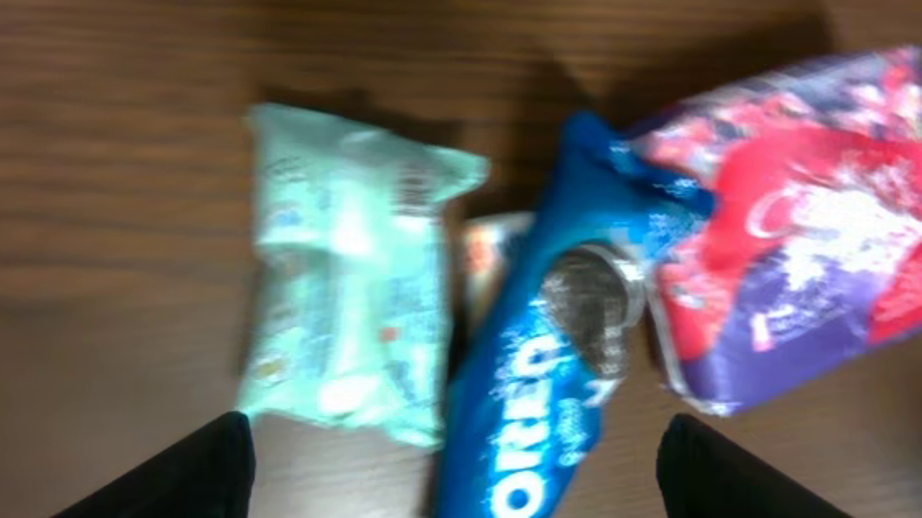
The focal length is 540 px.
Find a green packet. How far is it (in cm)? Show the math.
Pixel: (355, 188)
Edge pixels: (319, 425), (371, 127)
Size in the image = sqrt((371 - 319)**2 + (425 - 127)**2) = 303 px
Real size ~ 11.2 cm
Distance from the camera = focal length * real size / size in the image = 540 * 11.2 / 303 = 20.0 cm
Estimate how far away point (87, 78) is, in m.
0.193
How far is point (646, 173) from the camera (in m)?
0.187
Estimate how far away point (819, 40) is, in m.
0.262
